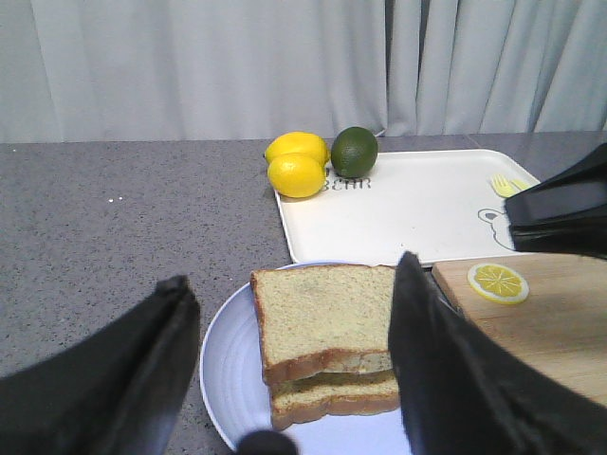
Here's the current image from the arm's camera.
### hey which is further back, point (378, 252) or point (434, 370)
Point (378, 252).

### How far are point (15, 388) and point (423, 146) from each other?
I get 77 cm.

### Which object, point (15, 388) or point (423, 146), has more distance to the camera?
It would be point (423, 146).

### Depth estimate for point (204, 412), please.
I'd estimate 35 cm.

